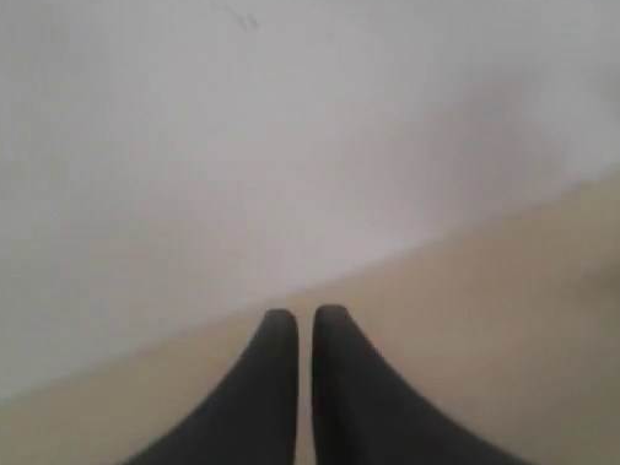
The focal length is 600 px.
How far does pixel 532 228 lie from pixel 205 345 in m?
0.368

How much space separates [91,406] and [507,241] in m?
0.463

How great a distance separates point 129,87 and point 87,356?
311 mm

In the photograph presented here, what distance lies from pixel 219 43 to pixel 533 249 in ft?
1.208

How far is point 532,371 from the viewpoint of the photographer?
0.500m

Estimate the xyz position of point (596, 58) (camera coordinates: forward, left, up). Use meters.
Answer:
(0.582, -0.274, 0.167)

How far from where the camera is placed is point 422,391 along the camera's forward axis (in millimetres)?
514

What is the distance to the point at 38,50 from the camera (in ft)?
1.556

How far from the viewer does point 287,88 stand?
1.730 feet

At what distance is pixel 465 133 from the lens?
594 mm

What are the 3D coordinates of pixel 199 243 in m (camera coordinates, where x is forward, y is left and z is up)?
(0.602, 0.110, -0.011)

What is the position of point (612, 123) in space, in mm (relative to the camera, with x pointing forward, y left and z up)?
(634, -314, 114)

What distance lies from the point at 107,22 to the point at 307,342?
44.8 cm

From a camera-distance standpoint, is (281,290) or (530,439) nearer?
(530,439)

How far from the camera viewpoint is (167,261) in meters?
0.609

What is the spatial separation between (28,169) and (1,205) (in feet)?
0.148

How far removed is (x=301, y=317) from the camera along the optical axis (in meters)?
0.109

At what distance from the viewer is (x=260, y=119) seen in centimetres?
53.8

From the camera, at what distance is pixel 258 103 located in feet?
1.739

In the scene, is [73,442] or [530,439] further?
[73,442]
